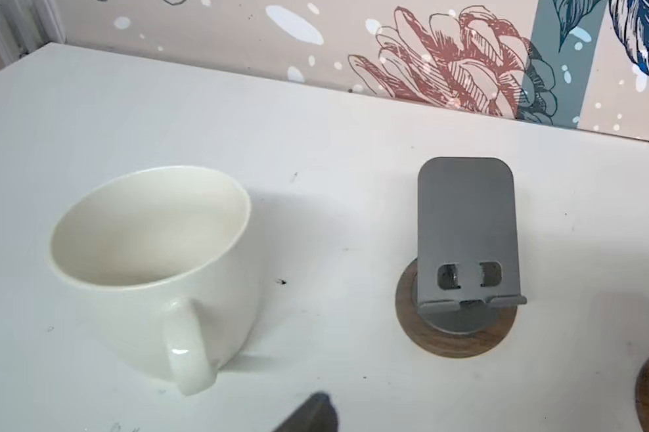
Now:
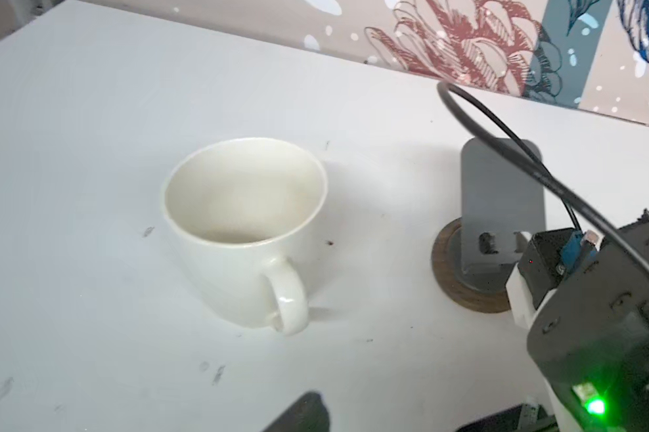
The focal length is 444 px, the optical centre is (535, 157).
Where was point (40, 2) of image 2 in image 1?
[26, 47]
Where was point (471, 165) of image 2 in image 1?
[430, 190]
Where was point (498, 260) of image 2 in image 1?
[460, 296]
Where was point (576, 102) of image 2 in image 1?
[574, 122]
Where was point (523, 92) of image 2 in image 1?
[517, 115]
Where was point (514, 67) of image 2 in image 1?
[505, 88]
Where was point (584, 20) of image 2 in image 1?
[576, 34]
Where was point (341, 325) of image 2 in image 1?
[282, 377]
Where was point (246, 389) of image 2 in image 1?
out of view
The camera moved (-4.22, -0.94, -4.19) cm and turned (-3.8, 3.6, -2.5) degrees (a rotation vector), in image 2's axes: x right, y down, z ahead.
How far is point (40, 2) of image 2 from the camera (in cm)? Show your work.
In image 1: (26, 47)
Lens distortion: small, but non-square pixels can throw off triangulation
Depth ≈ 48.2 cm
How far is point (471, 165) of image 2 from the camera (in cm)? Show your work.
In image 1: (430, 190)
Lens distortion: small
Without the rotation = (430, 190) rotated by (3.8, -3.6, 2.5) degrees = (400, 156)
Disparity in x = 400 − 471 = -71 px
Pixels from centre = 400 − 535 = -135 px
Depth = (focal length × move right − pixels from centre × move ahead) ÷ disparity = (444 × (-4.22) − (-135) × (-4.19)) ÷ (-71) = (-1873.68 − 565.65) ÷ (-71) = -2439.33 ÷ (-71) = 34.4 cm
